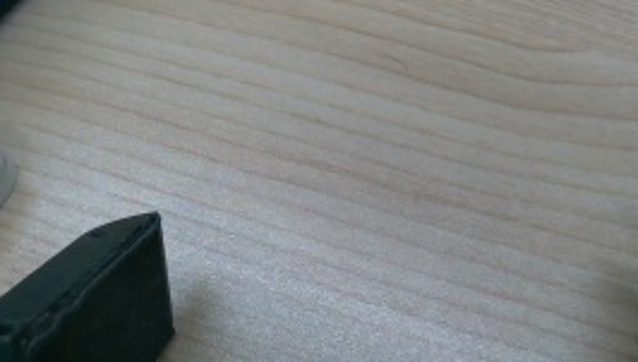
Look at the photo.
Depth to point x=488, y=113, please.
11.7cm

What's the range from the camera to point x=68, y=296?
6.3cm

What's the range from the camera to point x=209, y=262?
10.5cm

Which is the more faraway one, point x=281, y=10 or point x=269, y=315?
Point x=281, y=10

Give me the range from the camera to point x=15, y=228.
11.2cm

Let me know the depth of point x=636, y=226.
10.1cm

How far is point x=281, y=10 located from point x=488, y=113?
5.9cm

